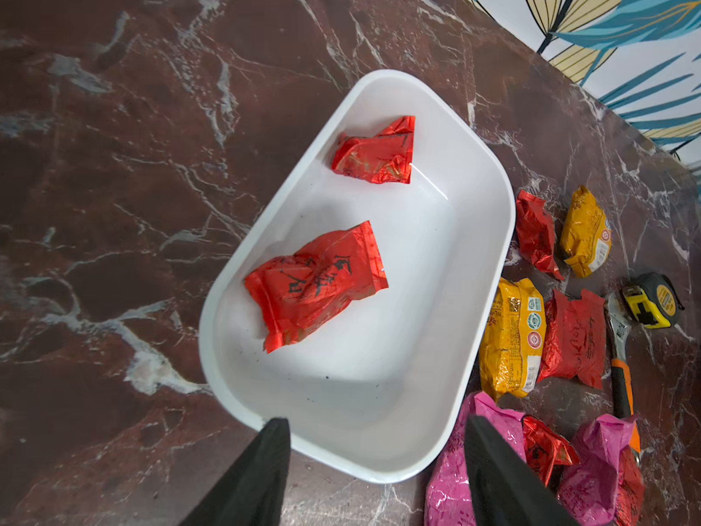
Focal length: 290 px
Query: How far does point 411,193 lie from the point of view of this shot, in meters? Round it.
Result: 0.28
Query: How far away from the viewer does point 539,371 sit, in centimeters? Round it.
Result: 29
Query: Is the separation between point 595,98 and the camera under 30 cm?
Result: no
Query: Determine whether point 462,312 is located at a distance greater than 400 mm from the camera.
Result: no
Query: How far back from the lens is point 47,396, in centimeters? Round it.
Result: 17
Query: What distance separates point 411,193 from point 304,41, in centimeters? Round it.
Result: 16
